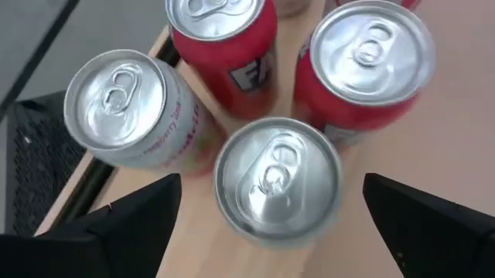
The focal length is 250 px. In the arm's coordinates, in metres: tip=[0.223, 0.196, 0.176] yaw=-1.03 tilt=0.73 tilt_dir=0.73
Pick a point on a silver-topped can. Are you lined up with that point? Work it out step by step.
Silver-topped can: pixel (276, 179)
Where the gripper would land, going straight down: (272, 185)
Gap right in the picture ≈ 0.002 m
Gap up in the picture ≈ 0.003 m
Picture right, in the arm's axes = (cos(yaw), sin(yaw)) = (cos(-1.03), sin(-1.03)) = (0.515, -0.857)
Picture up, in the arm's axes = (-sin(yaw), cos(yaw)) = (0.857, 0.515)
Move = gap right × picture right + gap up × picture up = 0.002 × (0.515, -0.857) + 0.003 × (0.857, 0.515) = (0.004, 0.000) m
Target = tip + move = (0.223, 0.196) + (0.004, 0.000) = (0.227, 0.196) m
Distance to move = √(0.004² + 0.000²) = 0.004 m
Lined up (within 0.02 m)? 0.004 < 0.02, so yes
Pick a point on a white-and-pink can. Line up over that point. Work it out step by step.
White-and-pink can: pixel (124, 108)
Where the gripper would land, going straight down: (272, 185)
Gap right in the picture ≈ -0.066 m
Gap up in the picture ≈ 0.035 m
Picture right, in the arm's axes = (cos(yaw), sin(yaw)) = (cos(-1.03), sin(-1.03)) = (0.515, -0.857)
Picture up, in the arm's axes = (-sin(yaw), cos(yaw)) = (0.857, 0.515)
Move = gap right × picture right + gap up × picture up = -0.066 × (0.515, -0.857) + 0.035 × (0.857, 0.515) = (-0.004, 0.075) m
Target = tip + move = (0.223, 0.196) + (-0.004, 0.075) = (0.219, 0.271) m
Distance to move = √((-0.004)² + 0.075²) = 0.075 m
Already lined up (within 0.02 m)? 0.075 ≥ 0.02, so no
